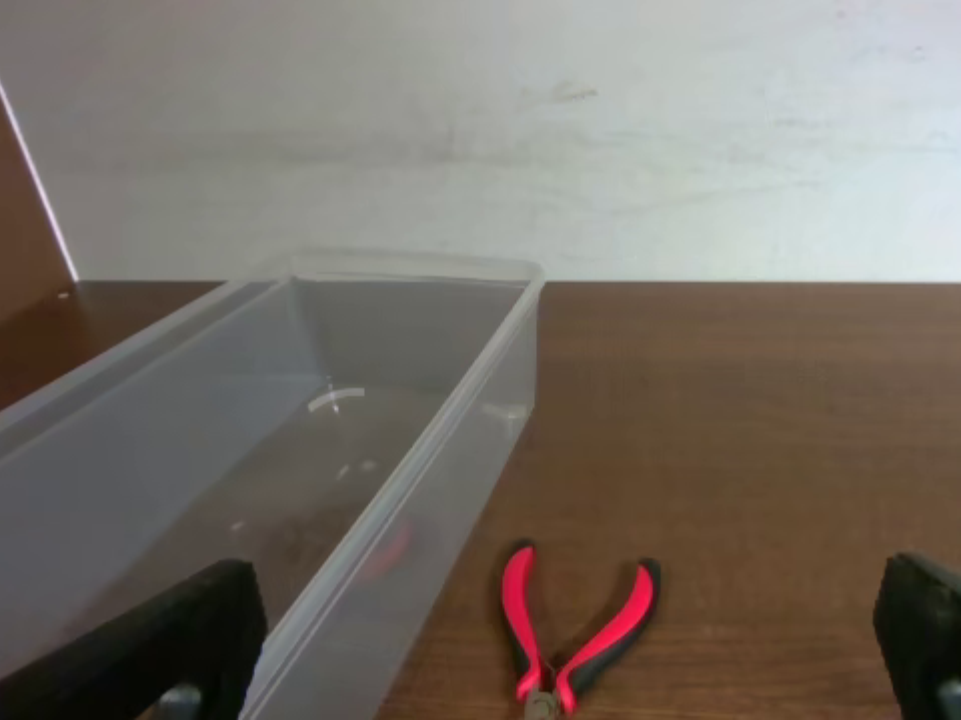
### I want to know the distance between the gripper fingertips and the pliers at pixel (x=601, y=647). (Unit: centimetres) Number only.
19.4

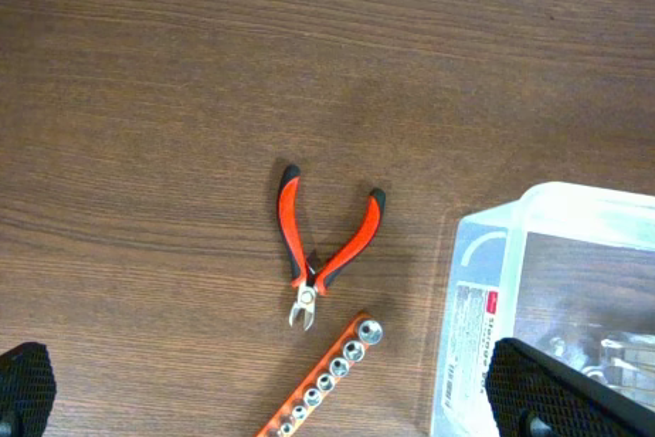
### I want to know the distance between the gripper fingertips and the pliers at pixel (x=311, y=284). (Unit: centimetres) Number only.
22.3

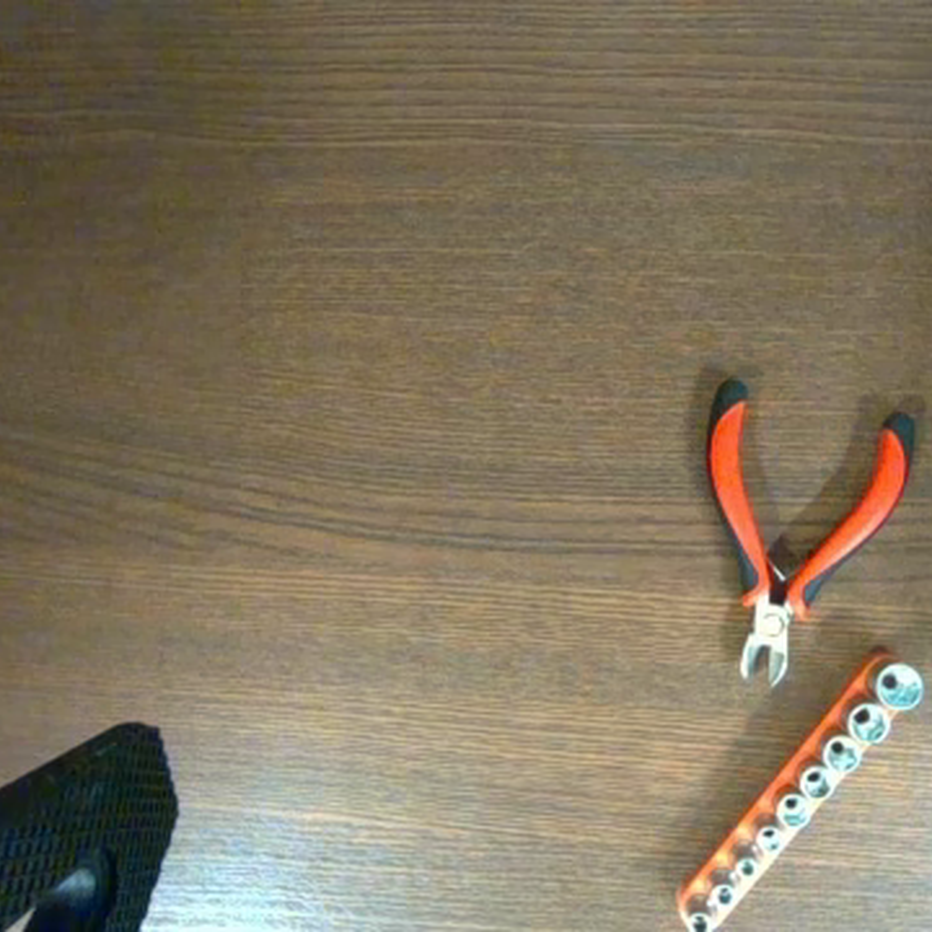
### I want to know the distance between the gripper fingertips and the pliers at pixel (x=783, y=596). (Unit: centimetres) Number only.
22.5

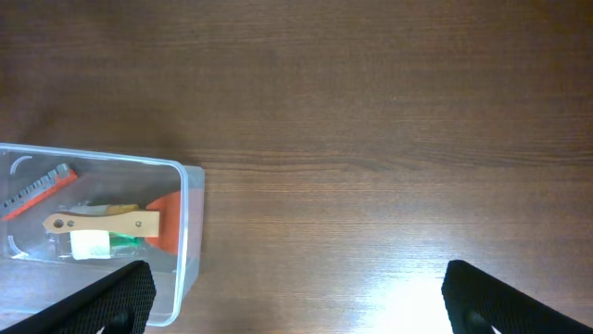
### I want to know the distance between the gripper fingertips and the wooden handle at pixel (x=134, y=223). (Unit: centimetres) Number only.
35.8

